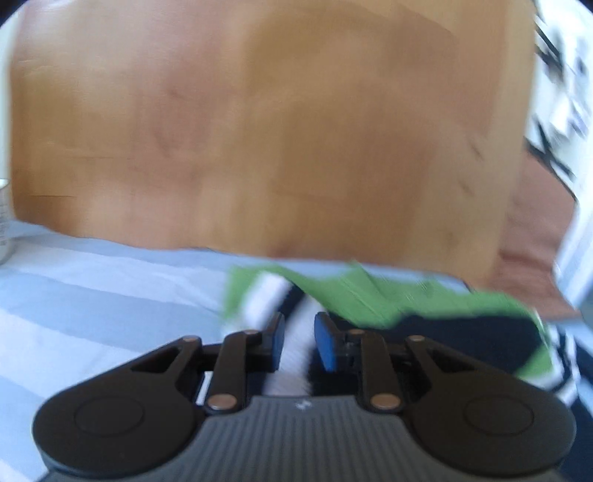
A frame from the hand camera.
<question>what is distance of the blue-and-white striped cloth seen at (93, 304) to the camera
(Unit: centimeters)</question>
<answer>18.2 centimetres.</answer>
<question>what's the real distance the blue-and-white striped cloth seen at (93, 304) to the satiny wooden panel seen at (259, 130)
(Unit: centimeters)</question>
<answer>23.0 centimetres.</answer>
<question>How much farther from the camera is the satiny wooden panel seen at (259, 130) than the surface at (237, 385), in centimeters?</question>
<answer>19.6 centimetres.</answer>
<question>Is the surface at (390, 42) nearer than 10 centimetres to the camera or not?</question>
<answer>Nope.</answer>
